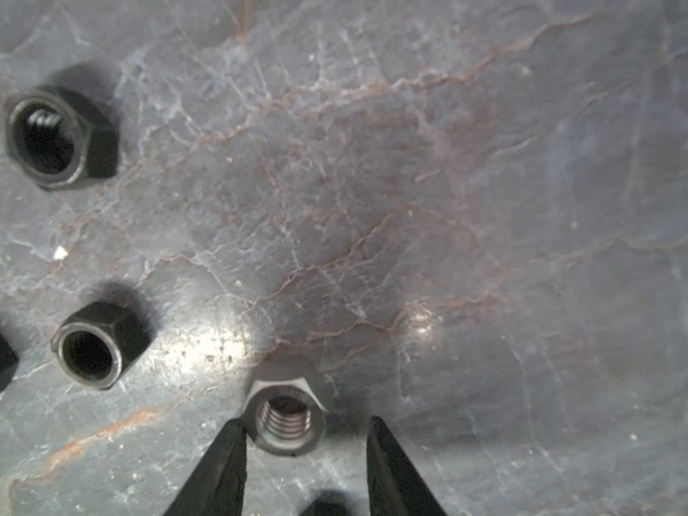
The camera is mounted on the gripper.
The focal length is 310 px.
[request] If the gripper and the black nut seen at (79, 146) were listed in the camera's left-to-right order, would the black nut seen at (79, 146) come first?
[reply] yes
[request] Shifting the black nut seen at (79, 146) which way, left or right in the camera view, would widen the horizontal gap between it and the silver nut seen at (287, 394)?
[reply] left
